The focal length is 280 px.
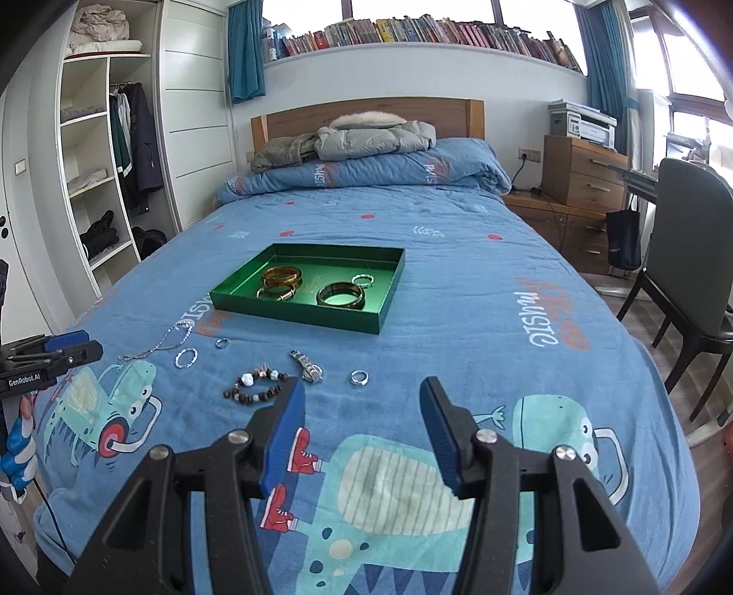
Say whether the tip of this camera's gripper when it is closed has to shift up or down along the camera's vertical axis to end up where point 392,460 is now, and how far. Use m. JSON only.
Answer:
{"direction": "down", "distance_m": 0.101}

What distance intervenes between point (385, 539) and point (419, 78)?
6.652 feet

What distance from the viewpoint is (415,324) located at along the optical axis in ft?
1.265

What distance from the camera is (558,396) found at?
0.249 metres

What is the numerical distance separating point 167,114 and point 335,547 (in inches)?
75.81

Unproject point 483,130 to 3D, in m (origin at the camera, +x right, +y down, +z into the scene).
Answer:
(0.754, -1.110, 1.378)

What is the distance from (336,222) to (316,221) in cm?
7.3

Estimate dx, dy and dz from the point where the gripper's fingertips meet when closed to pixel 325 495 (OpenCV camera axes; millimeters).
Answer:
(-34, 127, 76)

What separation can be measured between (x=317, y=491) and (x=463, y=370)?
8.09 inches

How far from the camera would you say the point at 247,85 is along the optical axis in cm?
136.8

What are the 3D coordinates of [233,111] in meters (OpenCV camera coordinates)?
(-0.967, -1.476, 1.568)

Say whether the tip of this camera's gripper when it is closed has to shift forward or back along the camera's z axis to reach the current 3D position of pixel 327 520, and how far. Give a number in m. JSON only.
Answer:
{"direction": "forward", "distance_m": 0.056}

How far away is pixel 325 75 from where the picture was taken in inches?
54.24

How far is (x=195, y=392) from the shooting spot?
301 mm

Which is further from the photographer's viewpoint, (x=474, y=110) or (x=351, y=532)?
(x=474, y=110)

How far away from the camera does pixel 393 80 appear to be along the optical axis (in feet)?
4.423

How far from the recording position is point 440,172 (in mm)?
1201

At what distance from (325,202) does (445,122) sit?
3.491 feet

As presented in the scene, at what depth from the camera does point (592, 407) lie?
22.4cm

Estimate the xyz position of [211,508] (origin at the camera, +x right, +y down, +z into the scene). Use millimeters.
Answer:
(-35, 47, 46)

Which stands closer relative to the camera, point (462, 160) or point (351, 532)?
point (351, 532)

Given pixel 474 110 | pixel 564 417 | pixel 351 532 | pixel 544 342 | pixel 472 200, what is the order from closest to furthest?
pixel 351 532 < pixel 564 417 < pixel 544 342 < pixel 472 200 < pixel 474 110

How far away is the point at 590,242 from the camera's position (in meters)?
1.302

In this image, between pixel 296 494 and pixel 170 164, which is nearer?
pixel 296 494

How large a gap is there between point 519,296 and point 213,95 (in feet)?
7.172

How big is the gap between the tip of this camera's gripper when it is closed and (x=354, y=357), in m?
0.211

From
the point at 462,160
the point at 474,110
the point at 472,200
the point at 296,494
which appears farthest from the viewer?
the point at 474,110
